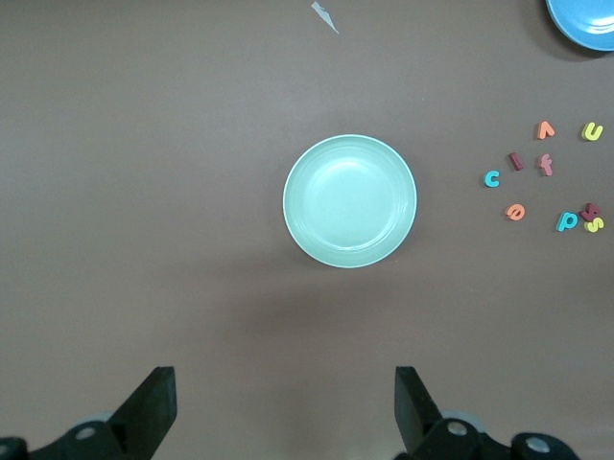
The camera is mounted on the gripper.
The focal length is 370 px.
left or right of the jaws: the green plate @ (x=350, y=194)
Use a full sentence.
From the hand's current position, the green plate is to the right.
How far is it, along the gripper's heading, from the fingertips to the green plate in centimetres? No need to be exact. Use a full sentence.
Ignoring sideways offset, the green plate is ahead of the fingertips along the gripper's axis by 41 cm.
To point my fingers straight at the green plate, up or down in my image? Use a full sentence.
The gripper, to aim squarely at the green plate, must move in the image up.
